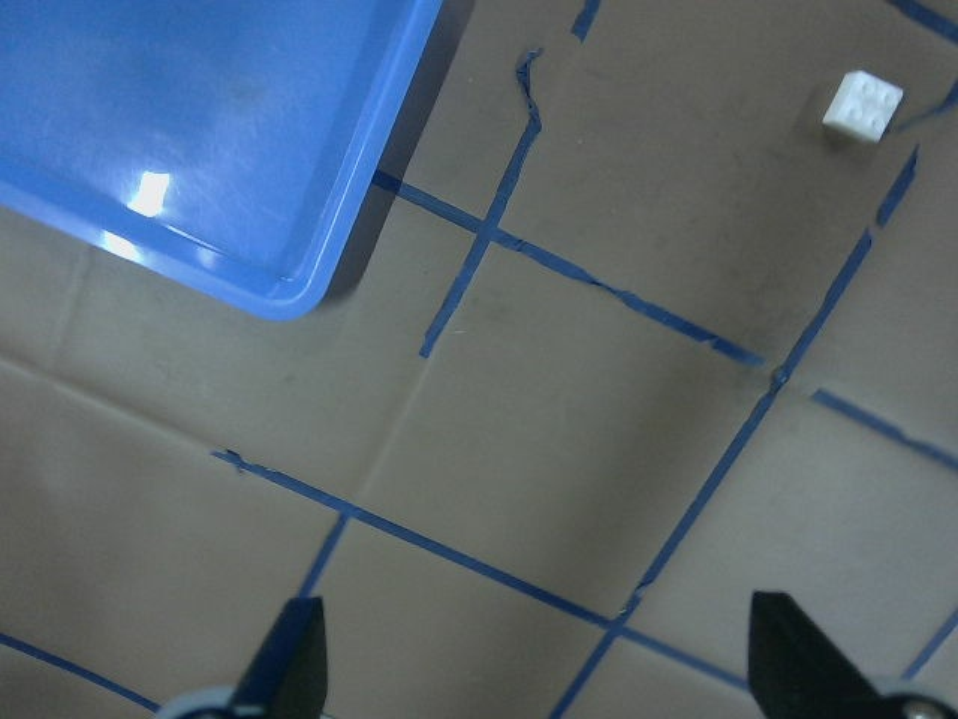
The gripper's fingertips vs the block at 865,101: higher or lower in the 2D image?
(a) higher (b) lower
b
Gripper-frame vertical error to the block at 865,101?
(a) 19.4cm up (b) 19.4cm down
a
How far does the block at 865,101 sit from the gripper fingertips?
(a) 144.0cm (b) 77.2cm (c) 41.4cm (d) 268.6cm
c
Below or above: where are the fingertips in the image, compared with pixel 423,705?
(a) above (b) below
a
